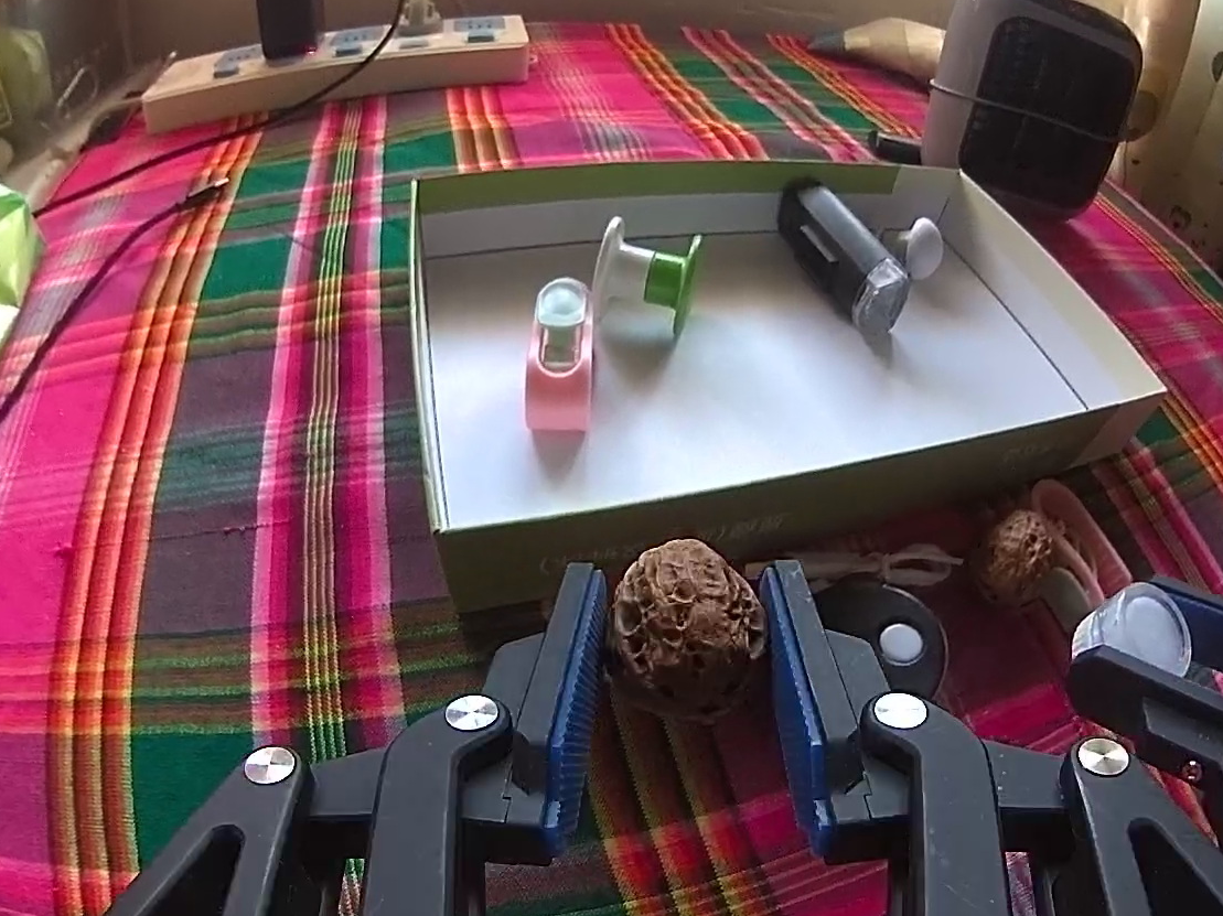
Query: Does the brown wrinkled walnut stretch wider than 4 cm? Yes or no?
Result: No.
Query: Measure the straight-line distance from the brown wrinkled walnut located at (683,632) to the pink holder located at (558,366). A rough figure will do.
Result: I'd say 10 cm.
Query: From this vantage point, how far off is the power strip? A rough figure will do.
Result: It's roughly 33 cm from the lens.
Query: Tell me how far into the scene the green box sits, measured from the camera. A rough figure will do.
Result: Roughly 16 cm from the viewpoint.
